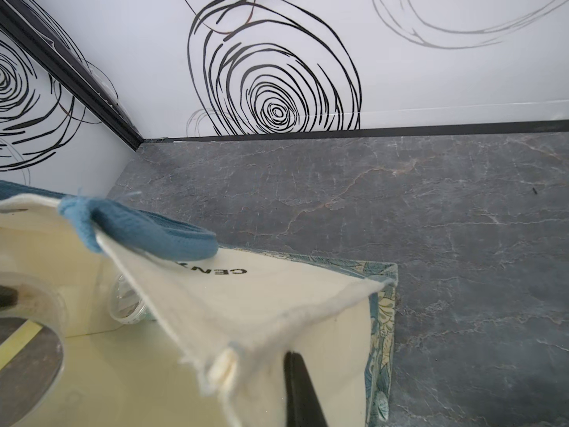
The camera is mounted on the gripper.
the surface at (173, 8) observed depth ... 0.395 meters.
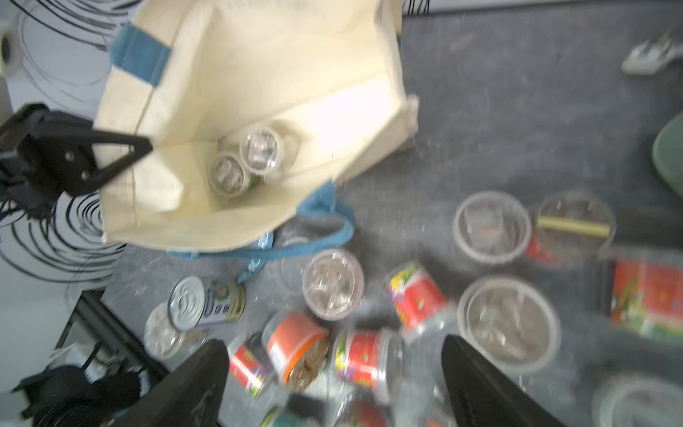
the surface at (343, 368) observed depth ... 0.273 meters.
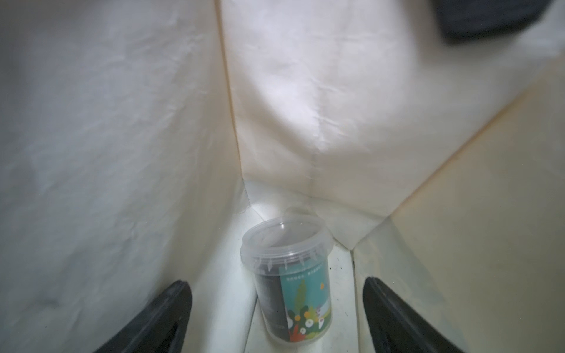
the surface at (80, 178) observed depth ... 0.058 meters.
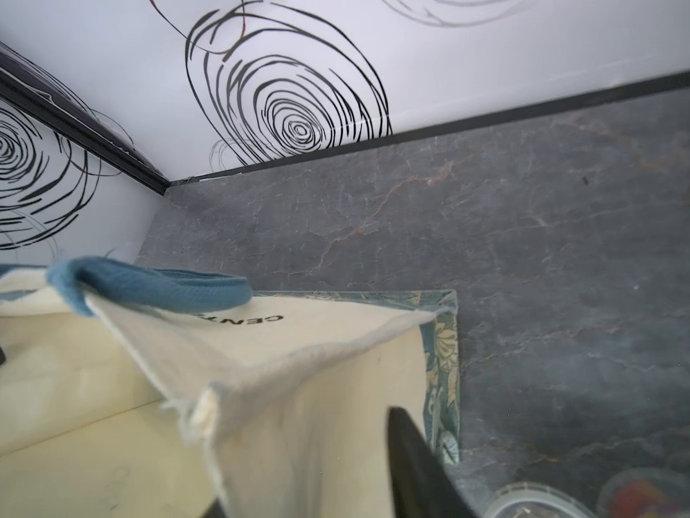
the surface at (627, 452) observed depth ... 0.194 meters.
